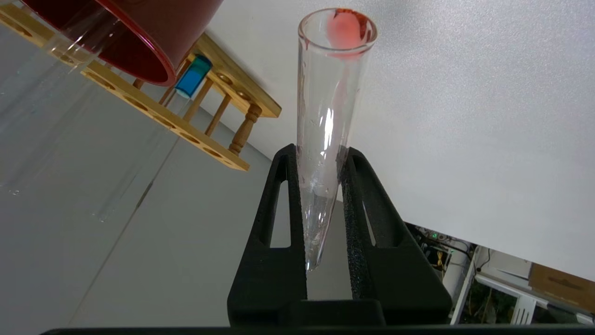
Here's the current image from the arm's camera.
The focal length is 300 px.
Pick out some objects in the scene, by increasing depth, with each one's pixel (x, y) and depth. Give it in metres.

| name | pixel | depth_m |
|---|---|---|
| dark red cup | [159, 36] | 0.118 |
| wooden test tube rack | [225, 76] | 0.314 |
| clear glass test tube | [138, 161] | 0.479 |
| cardboard box | [579, 292] | 1.735 |

